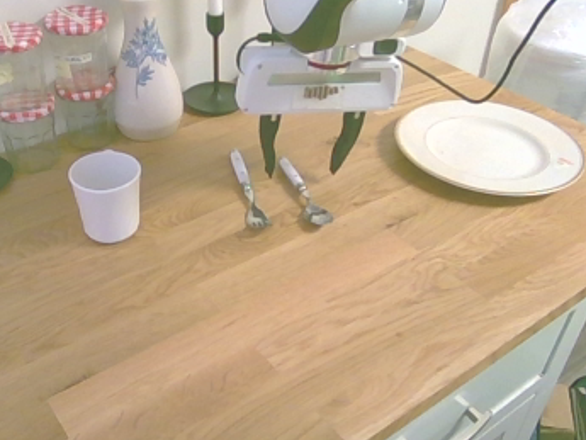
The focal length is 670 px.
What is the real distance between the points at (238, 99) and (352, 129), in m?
0.160
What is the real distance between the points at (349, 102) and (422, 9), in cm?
19.4
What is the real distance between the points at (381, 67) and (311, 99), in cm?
8.8
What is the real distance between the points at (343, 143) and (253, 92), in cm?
15.1
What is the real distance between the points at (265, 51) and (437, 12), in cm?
19.7
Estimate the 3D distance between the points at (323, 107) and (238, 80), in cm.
11.0
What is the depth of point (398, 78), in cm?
79.2
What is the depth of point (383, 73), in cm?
79.1
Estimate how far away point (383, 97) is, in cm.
81.1
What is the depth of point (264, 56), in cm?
75.3
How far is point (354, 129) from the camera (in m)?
0.841
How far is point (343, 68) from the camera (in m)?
0.768
